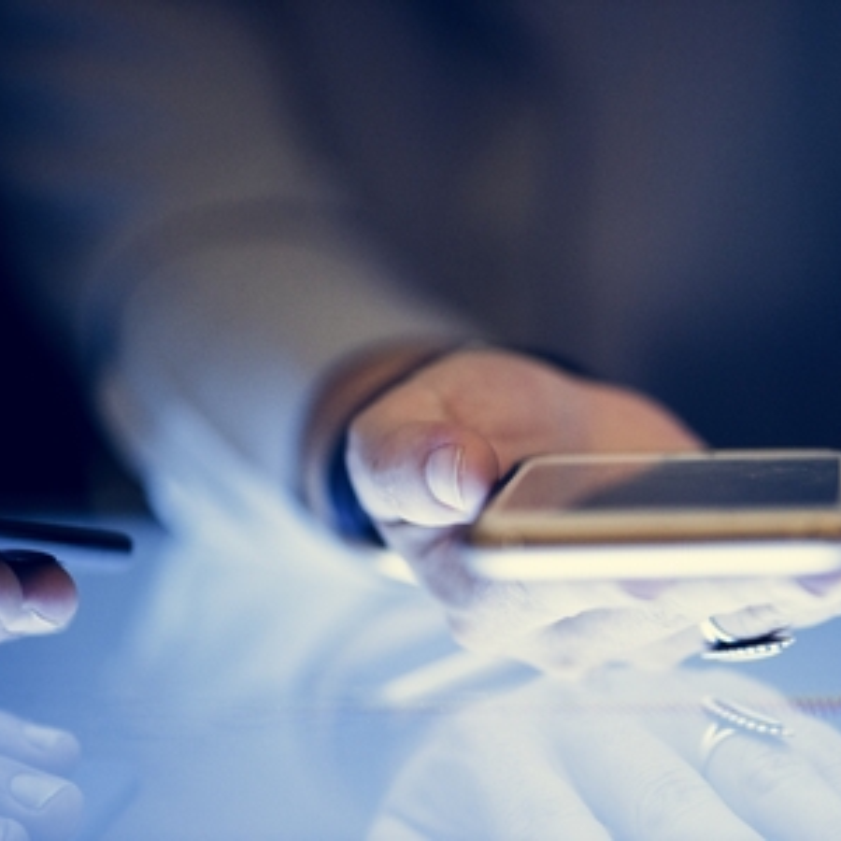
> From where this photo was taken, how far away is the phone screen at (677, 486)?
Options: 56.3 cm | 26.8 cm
26.8 cm
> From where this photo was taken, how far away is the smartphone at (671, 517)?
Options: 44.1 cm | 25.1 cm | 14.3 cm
25.1 cm
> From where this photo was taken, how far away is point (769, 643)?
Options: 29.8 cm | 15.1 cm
29.8 cm
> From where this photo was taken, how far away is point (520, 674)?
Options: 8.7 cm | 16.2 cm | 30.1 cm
30.1 cm
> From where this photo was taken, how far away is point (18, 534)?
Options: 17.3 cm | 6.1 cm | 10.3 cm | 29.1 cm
29.1 cm
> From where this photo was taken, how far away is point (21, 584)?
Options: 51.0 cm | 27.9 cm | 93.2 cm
27.9 cm
